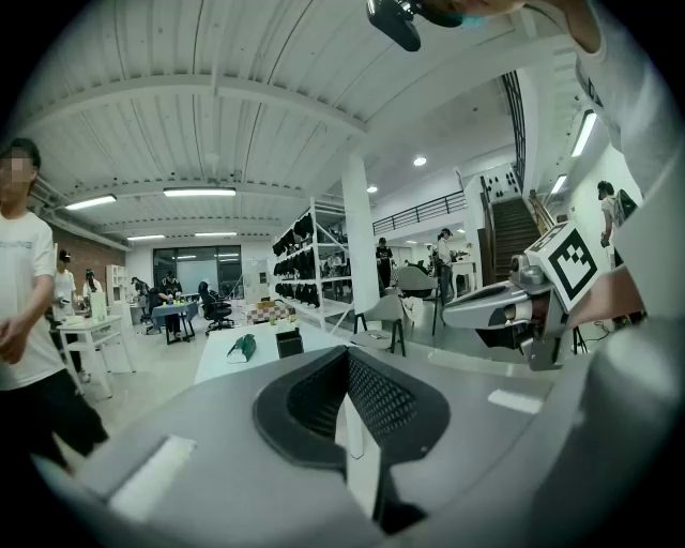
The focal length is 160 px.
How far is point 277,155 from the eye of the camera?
197.2cm

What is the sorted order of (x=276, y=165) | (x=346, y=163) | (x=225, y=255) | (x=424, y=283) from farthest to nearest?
(x=225, y=255), (x=276, y=165), (x=346, y=163), (x=424, y=283)

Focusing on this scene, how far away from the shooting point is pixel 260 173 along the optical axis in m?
2.307

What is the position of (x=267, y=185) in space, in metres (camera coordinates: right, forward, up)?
(-1.445, 2.655, 1.590)

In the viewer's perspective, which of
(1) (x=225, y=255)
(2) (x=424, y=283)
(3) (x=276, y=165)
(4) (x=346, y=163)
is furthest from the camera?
(1) (x=225, y=255)

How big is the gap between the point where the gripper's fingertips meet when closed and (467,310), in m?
0.137

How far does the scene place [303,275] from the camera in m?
2.631

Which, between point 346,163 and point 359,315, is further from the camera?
point 346,163

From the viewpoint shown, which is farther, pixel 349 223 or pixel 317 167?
pixel 317 167

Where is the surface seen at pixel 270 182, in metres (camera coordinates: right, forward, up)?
(-1.358, 2.601, 1.618)

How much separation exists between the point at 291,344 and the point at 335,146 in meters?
2.500

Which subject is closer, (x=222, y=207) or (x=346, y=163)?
(x=346, y=163)

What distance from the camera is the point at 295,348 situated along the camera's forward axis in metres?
0.509

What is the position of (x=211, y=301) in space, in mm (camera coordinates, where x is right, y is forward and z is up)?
(-2725, 2740, -633)

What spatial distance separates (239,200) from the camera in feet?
9.769

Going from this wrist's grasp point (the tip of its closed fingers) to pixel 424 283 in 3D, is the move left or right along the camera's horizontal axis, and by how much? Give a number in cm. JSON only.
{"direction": "right", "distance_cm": 83.7}

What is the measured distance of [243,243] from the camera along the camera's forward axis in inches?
184.83

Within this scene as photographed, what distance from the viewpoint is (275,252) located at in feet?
9.953

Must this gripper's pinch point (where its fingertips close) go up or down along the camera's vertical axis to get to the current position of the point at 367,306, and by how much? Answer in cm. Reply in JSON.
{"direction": "down", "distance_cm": 36.7}

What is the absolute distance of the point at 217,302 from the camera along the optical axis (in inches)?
112.87

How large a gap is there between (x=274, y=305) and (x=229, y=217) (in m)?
3.068

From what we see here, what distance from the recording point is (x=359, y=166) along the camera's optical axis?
1.900 m

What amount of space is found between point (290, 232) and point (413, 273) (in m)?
1.756

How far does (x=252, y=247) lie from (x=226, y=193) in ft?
10.218

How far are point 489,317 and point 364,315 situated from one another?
162.7 cm

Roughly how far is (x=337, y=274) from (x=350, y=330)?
886 millimetres

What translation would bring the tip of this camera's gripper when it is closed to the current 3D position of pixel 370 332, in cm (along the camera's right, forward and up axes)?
(25.8, 144.1, -56.9)
